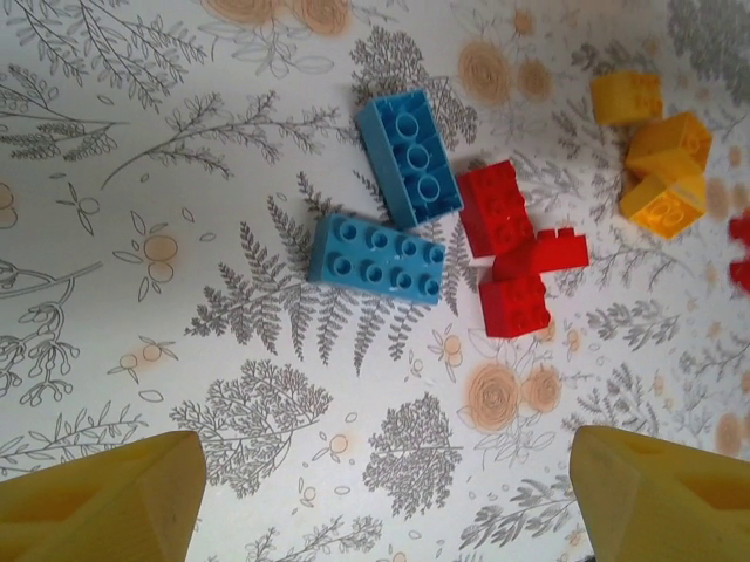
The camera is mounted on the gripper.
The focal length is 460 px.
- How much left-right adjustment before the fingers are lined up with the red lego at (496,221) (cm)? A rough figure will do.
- Right: 6 cm
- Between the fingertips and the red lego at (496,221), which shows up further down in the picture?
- The fingertips
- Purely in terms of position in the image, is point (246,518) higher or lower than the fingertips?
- Lower
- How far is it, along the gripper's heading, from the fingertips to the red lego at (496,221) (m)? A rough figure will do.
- 0.17 m
